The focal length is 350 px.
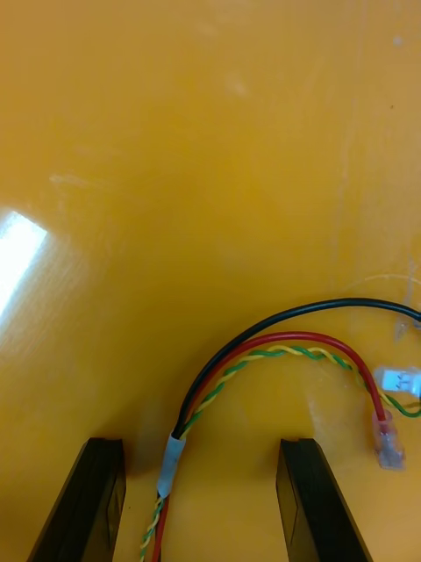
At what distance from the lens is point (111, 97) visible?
0.065 m

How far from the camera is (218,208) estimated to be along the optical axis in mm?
74

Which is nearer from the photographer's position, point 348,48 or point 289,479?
point 348,48

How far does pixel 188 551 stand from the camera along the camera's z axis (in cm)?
12.3

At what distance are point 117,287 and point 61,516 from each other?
0.169 ft

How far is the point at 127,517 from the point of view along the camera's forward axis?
0.378 ft

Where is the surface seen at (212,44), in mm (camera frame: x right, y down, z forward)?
(2, -43, 62)

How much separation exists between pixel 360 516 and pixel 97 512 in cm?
9.1

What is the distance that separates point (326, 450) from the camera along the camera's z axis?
10.3 cm

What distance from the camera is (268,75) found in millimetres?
64

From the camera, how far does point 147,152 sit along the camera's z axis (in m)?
0.069

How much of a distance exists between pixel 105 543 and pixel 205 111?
3.99 inches

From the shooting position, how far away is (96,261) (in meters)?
0.078

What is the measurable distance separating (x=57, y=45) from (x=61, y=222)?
1.29 inches

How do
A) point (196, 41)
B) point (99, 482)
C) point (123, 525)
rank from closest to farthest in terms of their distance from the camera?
point (196, 41), point (99, 482), point (123, 525)

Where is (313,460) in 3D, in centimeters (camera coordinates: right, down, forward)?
(2.9, 4.7, 9.0)

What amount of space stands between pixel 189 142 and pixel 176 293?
0.033m

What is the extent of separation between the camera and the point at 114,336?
0.086 meters

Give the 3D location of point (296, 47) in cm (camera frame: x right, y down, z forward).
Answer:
(1.7, -4.2, 6.2)

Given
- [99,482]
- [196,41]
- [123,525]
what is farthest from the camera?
[123,525]

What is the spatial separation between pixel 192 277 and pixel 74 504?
58 millimetres

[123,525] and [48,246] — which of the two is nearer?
[48,246]

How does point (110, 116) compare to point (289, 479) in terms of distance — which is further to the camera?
point (289, 479)
